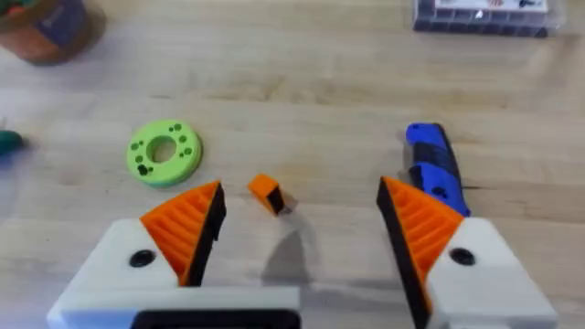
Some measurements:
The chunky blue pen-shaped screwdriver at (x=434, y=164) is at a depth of 37.3 centimeters.
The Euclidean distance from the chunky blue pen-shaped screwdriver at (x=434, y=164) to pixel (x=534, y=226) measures 13.4 centimeters.
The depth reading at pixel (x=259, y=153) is 42.6 centimeters.
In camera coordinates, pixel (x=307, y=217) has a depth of 39.2 centimeters.
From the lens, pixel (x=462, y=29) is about 47.8 centimeters away.
